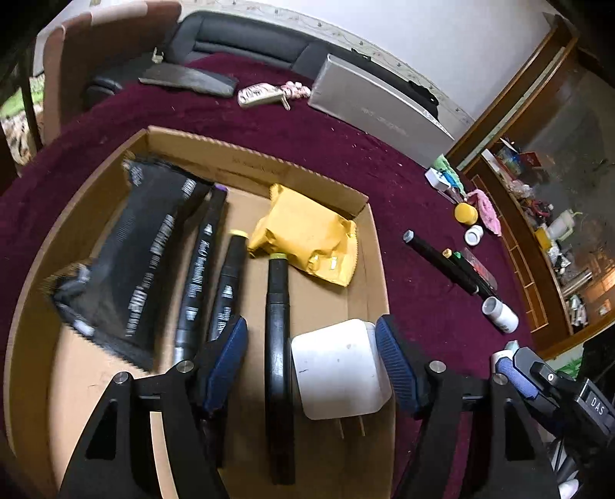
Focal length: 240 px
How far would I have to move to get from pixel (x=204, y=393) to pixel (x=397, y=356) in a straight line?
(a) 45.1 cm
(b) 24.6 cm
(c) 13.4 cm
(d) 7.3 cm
(d) 7.3 cm
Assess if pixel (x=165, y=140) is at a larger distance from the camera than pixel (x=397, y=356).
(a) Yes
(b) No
(a) Yes
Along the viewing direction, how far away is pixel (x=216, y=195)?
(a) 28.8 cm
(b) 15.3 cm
(b) 15.3 cm
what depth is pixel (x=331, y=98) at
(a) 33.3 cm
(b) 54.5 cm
(a) 33.3 cm
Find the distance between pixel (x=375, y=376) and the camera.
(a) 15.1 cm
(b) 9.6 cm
(b) 9.6 cm
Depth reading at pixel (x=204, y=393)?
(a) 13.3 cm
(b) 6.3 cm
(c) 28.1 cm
(b) 6.3 cm
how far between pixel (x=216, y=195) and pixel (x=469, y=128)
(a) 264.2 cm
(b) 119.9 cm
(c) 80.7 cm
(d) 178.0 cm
(d) 178.0 cm
